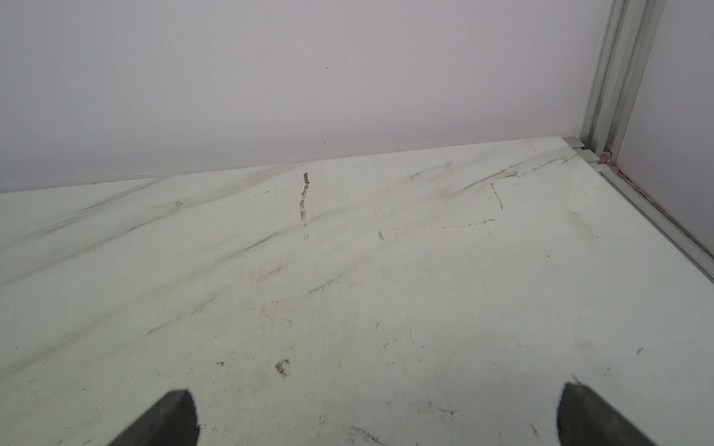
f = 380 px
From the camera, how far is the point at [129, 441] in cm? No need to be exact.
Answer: 8 cm from the camera.
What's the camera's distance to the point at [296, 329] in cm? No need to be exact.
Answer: I'd say 25 cm.
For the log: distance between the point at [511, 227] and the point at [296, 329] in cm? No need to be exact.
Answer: About 18 cm apart.
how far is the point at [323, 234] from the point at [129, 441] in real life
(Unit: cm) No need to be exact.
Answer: Looks like 24 cm.
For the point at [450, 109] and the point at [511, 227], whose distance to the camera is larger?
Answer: Probably the point at [450, 109].
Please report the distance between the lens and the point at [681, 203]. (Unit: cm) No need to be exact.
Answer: Somewhere near 33 cm.
